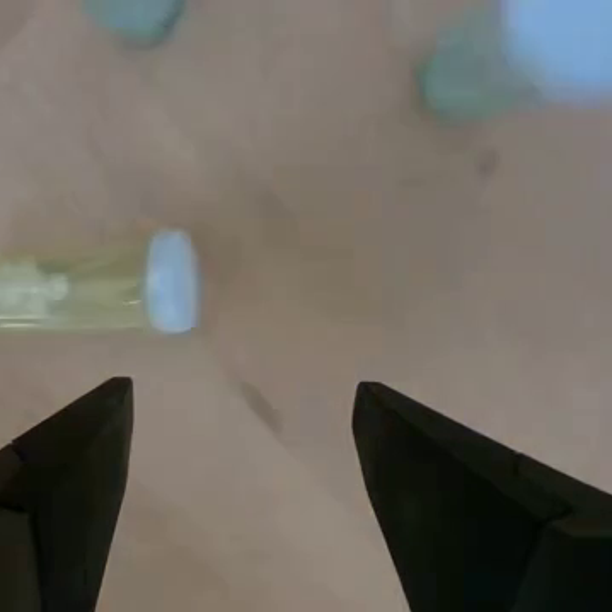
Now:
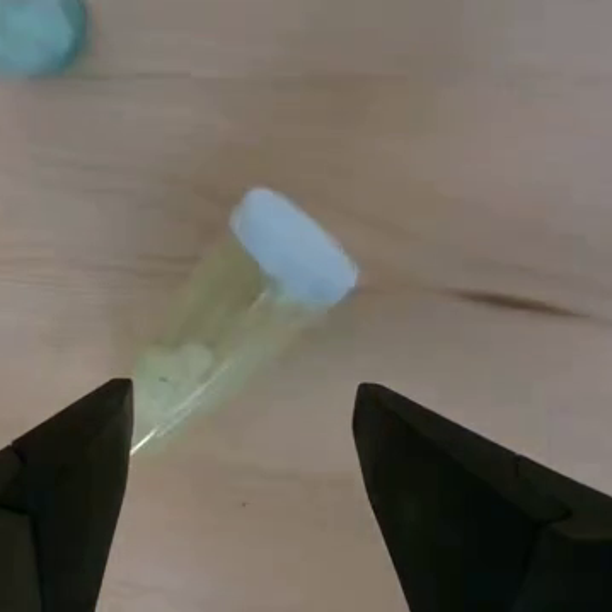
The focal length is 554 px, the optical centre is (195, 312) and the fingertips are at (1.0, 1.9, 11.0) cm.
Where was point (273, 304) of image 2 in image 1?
[135, 305]
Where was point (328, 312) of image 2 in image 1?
[163, 334]
